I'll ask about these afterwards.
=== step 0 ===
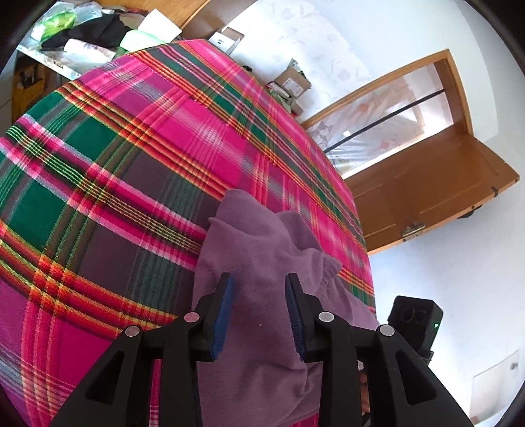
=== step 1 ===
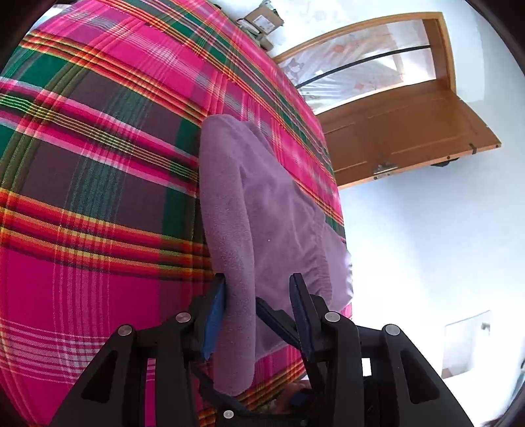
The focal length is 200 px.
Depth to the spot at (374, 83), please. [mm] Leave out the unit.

1366

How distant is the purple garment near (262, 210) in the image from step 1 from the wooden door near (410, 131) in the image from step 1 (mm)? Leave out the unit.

1557

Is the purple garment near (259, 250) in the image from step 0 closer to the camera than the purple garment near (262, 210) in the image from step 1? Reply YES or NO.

YES

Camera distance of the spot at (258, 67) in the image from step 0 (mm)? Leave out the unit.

1084

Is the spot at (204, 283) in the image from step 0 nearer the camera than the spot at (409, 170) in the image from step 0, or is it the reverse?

spot at (204, 283) in the image from step 0

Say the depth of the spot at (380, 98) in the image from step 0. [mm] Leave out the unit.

1283

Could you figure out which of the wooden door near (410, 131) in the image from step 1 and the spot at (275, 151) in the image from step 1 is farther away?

wooden door near (410, 131) in the image from step 1

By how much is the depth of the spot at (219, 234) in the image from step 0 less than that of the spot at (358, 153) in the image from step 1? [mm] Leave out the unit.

1145

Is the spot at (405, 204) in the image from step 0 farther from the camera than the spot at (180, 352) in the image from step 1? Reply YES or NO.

YES

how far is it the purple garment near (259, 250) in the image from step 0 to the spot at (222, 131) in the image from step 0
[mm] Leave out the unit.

177

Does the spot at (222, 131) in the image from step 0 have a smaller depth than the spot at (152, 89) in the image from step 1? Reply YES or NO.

NO

